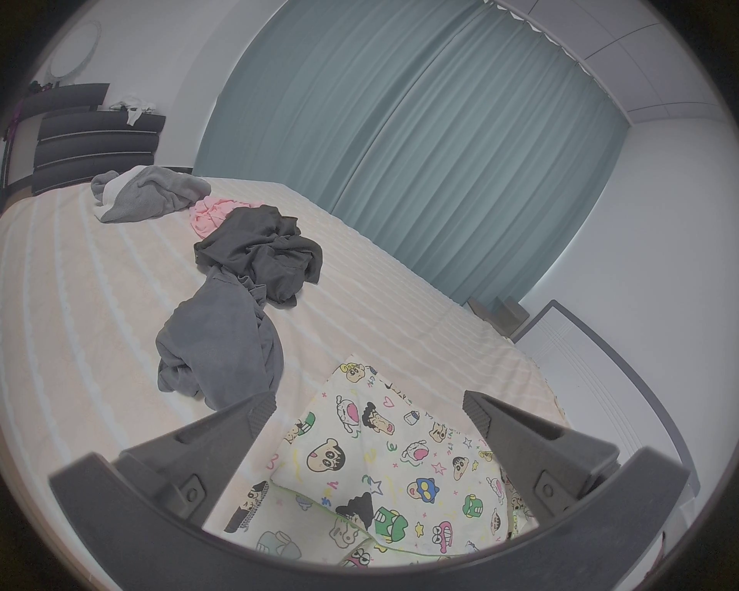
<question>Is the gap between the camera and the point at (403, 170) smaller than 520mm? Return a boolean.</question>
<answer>False</answer>
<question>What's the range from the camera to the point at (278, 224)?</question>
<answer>422mm</answer>
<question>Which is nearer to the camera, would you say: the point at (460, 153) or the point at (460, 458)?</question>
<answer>The point at (460, 458)</answer>
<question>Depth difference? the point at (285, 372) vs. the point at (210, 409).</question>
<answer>94mm</answer>
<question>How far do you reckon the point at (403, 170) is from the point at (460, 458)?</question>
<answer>1516mm</answer>
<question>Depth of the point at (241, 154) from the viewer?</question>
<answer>1375mm</answer>
